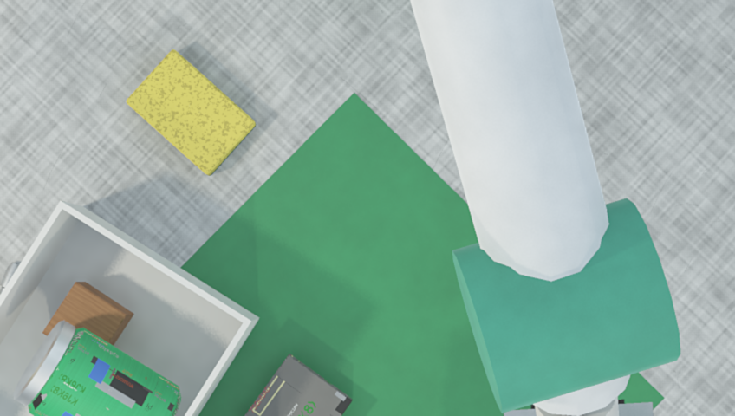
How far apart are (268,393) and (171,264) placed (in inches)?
5.94

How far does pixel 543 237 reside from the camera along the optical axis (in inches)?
41.61

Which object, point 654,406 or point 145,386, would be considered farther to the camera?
point 654,406

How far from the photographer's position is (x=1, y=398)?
1659 mm

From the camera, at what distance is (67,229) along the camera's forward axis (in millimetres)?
1632

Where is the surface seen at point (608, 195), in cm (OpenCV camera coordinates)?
(23.0, -1.2, 167.1)

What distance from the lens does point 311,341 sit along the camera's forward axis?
5.459 ft

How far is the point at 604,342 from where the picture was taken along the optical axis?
1068 mm

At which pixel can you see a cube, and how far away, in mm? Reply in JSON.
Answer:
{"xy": [92, 313], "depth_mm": 1606}

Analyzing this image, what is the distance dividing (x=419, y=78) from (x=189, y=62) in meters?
0.22

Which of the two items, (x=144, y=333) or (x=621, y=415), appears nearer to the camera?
(x=621, y=415)

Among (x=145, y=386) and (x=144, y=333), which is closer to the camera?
(x=145, y=386)

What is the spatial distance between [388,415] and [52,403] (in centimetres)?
32.8

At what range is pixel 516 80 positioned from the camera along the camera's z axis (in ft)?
3.38

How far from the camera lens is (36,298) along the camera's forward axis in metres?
1.66

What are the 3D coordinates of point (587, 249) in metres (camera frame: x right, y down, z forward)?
(0.134, 0.025, 1.067)

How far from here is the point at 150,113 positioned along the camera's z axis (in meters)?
1.65

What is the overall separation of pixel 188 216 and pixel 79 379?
222 millimetres
